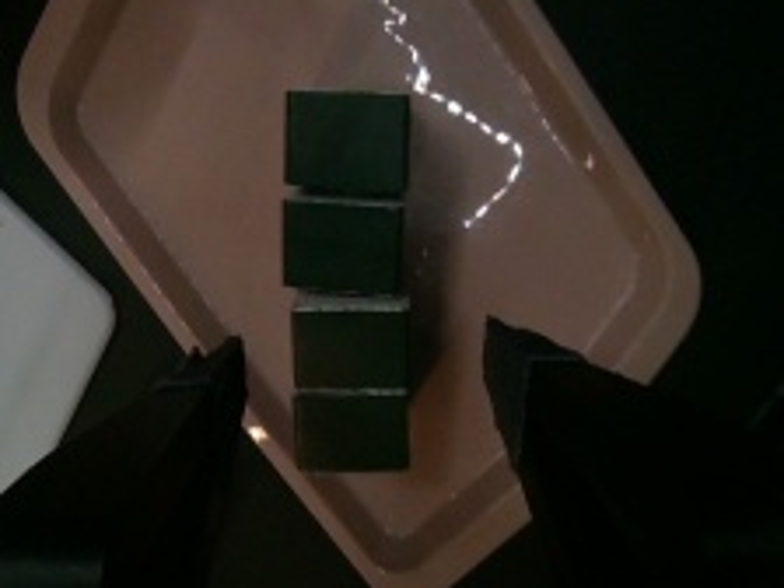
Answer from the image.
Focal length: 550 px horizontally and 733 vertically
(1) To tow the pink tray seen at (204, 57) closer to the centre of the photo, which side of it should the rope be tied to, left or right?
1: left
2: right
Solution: 2
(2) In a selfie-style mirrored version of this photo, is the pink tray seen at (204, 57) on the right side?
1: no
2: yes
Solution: 2
